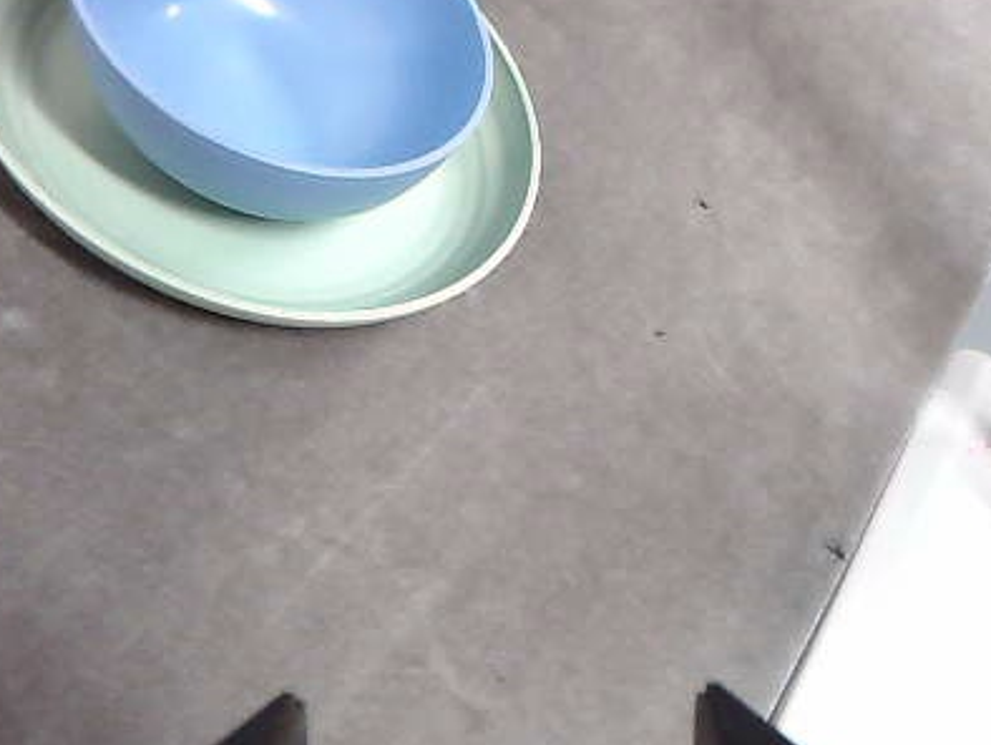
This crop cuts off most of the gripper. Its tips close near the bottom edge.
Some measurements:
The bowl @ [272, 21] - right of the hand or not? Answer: no
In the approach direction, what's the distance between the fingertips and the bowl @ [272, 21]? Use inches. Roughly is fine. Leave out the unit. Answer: 14
